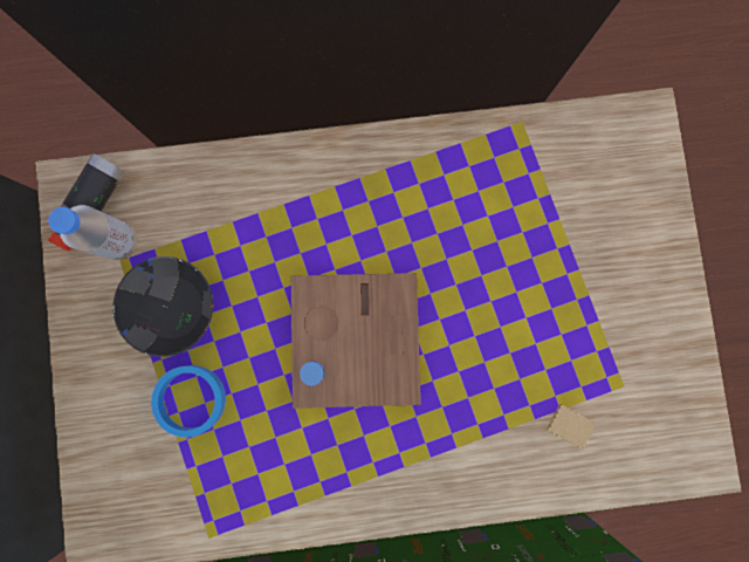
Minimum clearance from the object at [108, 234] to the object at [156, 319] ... 0.029 metres
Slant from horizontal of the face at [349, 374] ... 0°
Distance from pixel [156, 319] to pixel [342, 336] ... 0.257 metres
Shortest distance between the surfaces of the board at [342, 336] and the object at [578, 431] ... 0.177 metres
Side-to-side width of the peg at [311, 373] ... 0.030 metres
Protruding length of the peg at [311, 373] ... 0.025 metres
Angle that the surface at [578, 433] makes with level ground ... 0°
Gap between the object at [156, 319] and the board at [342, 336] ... 0.102 metres
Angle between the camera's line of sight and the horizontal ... 85°
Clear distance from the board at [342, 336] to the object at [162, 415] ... 0.094 metres
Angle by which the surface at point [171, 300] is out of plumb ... 90°
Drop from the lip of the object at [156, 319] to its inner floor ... 0.034 metres
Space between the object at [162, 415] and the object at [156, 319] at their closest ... 0.021 metres
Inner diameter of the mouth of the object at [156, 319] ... 0.127 metres
